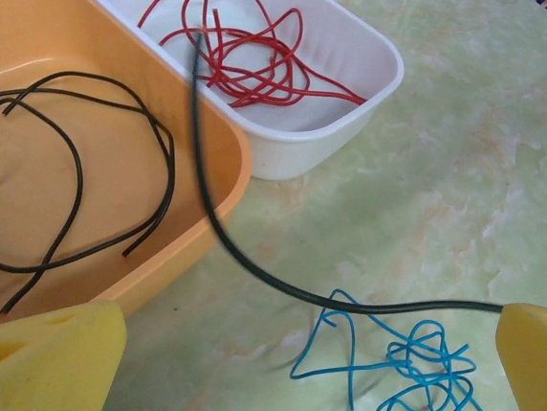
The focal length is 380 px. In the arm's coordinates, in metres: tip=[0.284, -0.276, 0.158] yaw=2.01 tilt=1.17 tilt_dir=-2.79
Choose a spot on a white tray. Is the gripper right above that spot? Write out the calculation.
White tray: pixel (292, 138)
Going straight down, the gripper lands at: (260, 387)
Error right in the picture: about 0.002 m
Error up in the picture: about 0.119 m
Picture right, in the arm's axes = (cos(yaw), sin(yaw)) = (cos(2.01), sin(2.01)) = (-0.425, 0.905)
Picture up, in the arm's axes = (-sin(yaw), cos(yaw)) = (-0.905, -0.425)
Move = error right * picture right + error up * picture up = 0.002 * (-0.425, 0.905) + 0.119 * (-0.905, -0.425) = (-0.109, -0.049) m
Goal = tip + move = (0.284, -0.276) + (-0.109, -0.049) = (0.175, -0.325) m
Distance to move = sqrt((-0.109)^2 + (-0.049)^2) = 0.120 m
Lined up (within 0.02 m)? 0.120 >= 0.02, so no
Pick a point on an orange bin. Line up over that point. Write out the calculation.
Orange bin: pixel (54, 30)
Going straight down, the gripper lands at: (260, 387)
Error right in the picture: about -0.183 m
Error up in the picture: about 0.229 m
Picture right, in the arm's axes = (cos(yaw), sin(yaw)) = (cos(2.01), sin(2.01)) = (-0.425, 0.905)
Picture up, in the arm's axes = (-sin(yaw), cos(yaw)) = (-0.905, -0.425)
Move = error right * picture right + error up * picture up = -0.183 * (-0.425, 0.905) + 0.229 * (-0.905, -0.425) = (-0.129, -0.263) m
Goal = tip + move = (0.284, -0.276) + (-0.129, -0.263) = (0.155, -0.539) m
Distance to move = sqrt((-0.129)^2 + (-0.263)^2) = 0.293 m
Lined up before moving (within 0.02 m)? 0.293 >= 0.02, so no
